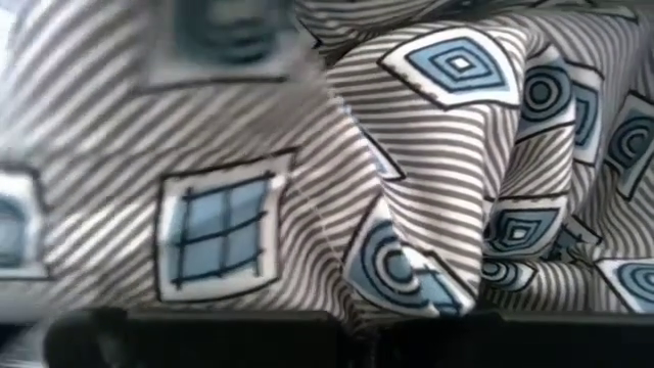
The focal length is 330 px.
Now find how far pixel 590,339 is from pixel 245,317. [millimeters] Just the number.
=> 36
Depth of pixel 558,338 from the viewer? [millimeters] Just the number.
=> 34
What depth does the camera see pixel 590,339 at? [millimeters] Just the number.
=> 34
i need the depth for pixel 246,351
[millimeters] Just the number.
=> 35
